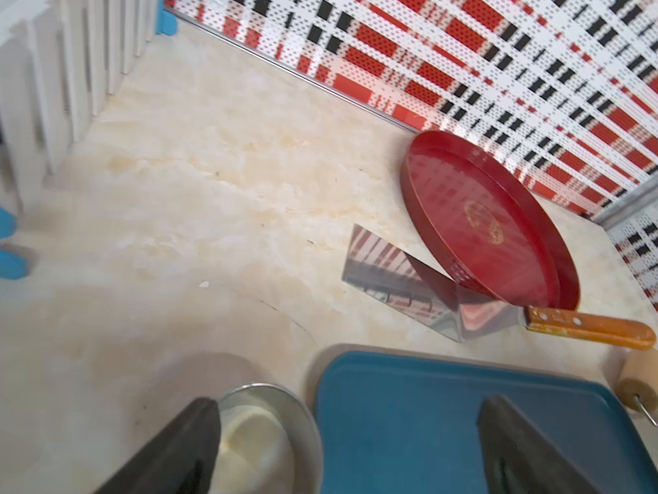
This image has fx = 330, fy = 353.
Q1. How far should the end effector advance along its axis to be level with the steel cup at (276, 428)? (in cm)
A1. 6.6 cm

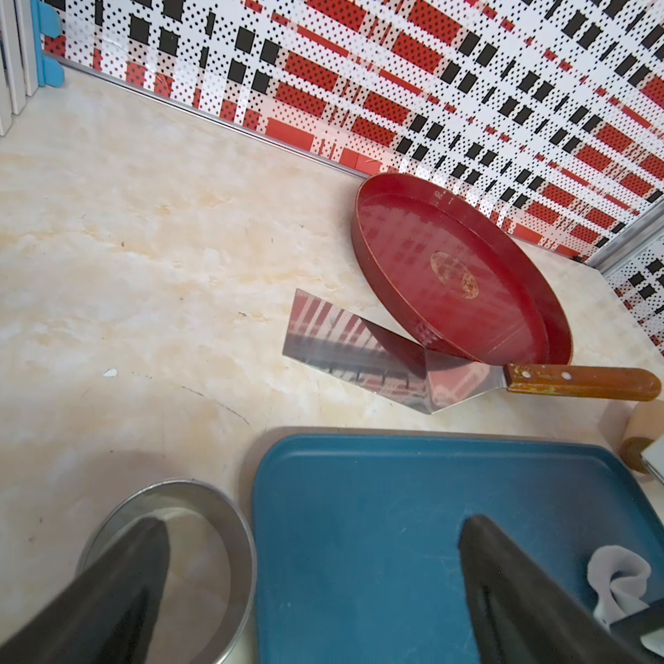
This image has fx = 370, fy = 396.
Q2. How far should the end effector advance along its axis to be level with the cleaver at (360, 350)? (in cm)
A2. 20.9 cm

